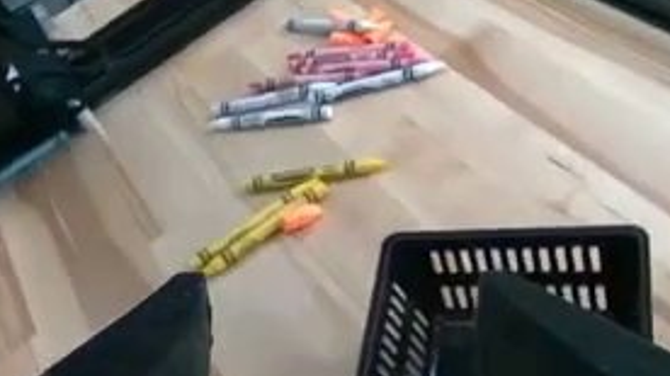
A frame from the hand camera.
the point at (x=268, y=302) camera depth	438 millimeters.
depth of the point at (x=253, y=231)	466 millimeters.
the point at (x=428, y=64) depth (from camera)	513 millimeters.
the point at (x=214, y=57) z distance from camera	609 millimeters.
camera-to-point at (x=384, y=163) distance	472 millimeters.
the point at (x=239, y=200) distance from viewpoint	497 millimeters.
